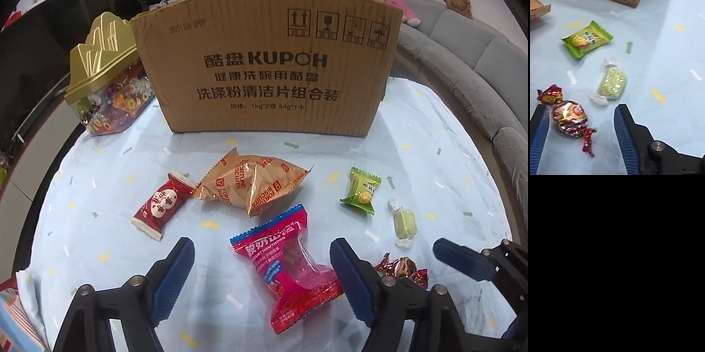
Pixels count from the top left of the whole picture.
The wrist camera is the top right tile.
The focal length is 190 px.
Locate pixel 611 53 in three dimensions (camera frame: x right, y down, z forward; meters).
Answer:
(-0.005, -0.032, 0.179)

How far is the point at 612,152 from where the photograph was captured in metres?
0.136

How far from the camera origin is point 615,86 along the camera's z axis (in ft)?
0.504

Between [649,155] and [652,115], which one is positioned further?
[652,115]

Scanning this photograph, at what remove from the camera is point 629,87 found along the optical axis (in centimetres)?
16.4

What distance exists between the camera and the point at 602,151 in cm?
13.6

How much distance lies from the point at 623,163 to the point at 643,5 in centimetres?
17.7

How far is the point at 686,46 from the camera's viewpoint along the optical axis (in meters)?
0.195

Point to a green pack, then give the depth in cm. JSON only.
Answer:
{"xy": [586, 39], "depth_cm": 16.5}

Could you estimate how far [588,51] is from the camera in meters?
0.172

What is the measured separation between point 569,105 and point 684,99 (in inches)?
3.84

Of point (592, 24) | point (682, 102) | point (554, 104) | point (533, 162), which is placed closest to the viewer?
point (533, 162)

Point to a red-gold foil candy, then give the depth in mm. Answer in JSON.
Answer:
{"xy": [569, 116], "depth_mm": 130}

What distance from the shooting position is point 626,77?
0.158 metres

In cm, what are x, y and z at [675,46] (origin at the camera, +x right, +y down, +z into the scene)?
(6.2, -4.1, 19.3)

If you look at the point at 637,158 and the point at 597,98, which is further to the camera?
the point at 597,98

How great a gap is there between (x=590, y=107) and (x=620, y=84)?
30mm

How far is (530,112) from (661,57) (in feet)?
0.422

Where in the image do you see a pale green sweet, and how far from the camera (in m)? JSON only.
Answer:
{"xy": [611, 84], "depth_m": 0.154}

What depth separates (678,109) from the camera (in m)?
0.159
